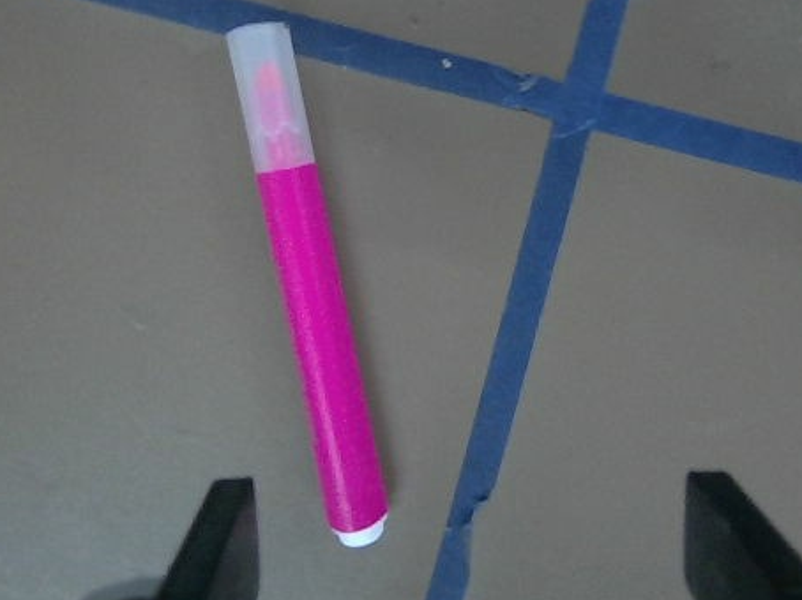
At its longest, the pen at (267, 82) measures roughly 13 centimeters.
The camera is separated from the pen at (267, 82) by 20 centimeters.
